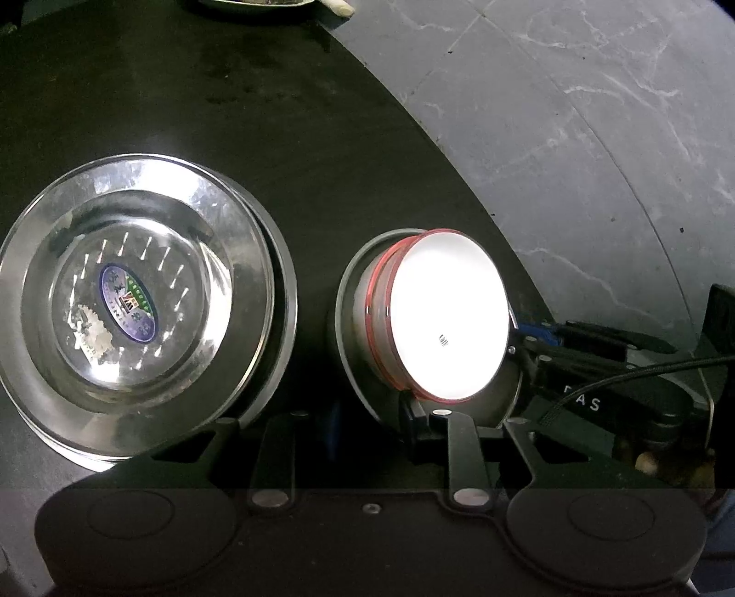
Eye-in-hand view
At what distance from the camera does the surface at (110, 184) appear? 13.2 cm from the camera.
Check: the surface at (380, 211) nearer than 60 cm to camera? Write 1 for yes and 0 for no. 1
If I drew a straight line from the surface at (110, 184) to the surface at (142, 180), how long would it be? They're about 1.9 cm apart.
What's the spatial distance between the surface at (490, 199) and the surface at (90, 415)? ~35.6 cm
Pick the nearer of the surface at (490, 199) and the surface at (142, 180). The surface at (142, 180) is closer.
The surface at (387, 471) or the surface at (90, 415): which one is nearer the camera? Looks like the surface at (90, 415).
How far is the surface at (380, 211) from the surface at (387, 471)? It comes to 18.1 cm.
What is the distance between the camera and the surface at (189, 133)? About 19.4 cm.
